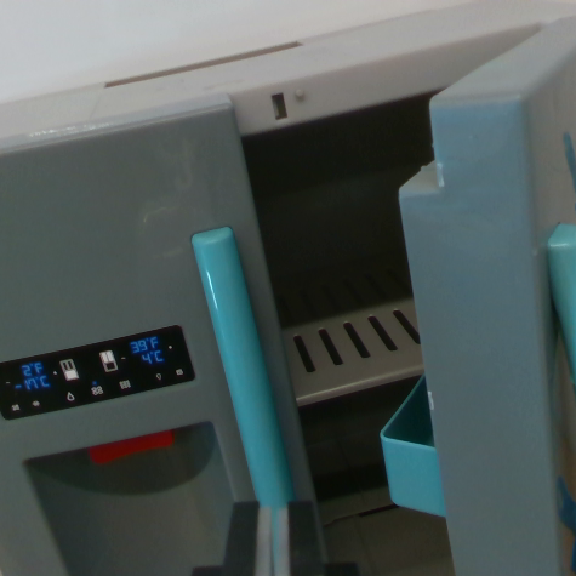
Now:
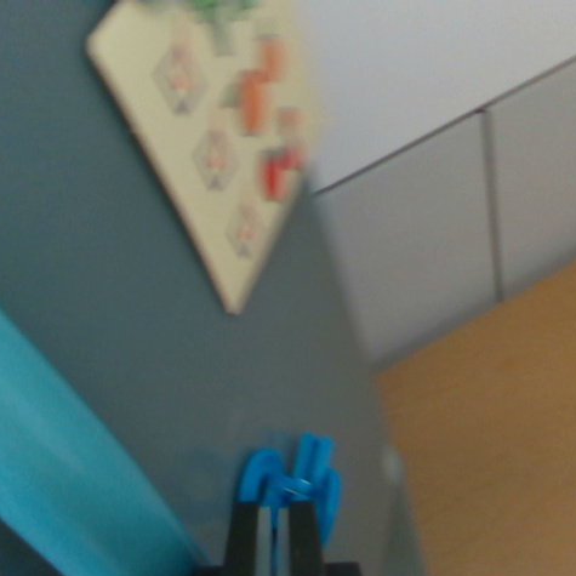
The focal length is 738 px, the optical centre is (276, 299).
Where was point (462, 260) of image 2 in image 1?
out of view
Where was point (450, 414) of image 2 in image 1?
out of view
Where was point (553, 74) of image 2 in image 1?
out of view
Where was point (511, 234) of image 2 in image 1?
out of view
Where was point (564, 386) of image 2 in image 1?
out of view
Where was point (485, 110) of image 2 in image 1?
out of view
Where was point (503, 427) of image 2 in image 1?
out of view
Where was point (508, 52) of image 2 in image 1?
out of view
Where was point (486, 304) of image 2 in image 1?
out of view
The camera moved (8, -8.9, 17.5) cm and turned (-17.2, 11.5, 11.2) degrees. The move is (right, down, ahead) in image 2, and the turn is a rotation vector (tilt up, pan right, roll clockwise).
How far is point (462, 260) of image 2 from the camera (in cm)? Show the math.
In image 1: out of view, so can't triangulate
Depth by eye ≈ 55.1 cm
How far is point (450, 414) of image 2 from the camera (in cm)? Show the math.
In image 1: out of view, so can't triangulate
Depth by eye ≈ 53.2 cm
